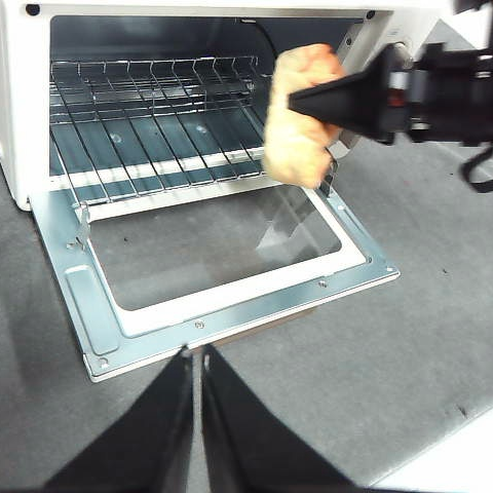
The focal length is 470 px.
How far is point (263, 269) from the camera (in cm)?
44.3
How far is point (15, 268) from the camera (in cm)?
37.5
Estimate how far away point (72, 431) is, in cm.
31.4
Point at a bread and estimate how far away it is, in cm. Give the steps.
Pixel: (302, 114)
Edge pixels: (294, 184), (314, 44)
Apparent size = sqrt((314 - 294)**2 + (184 - 44)**2) = 141 px
True size ~ 11.1 cm
Depth = focal length * true size / apparent size = 470 * 11.1 / 141 = 37.0 cm
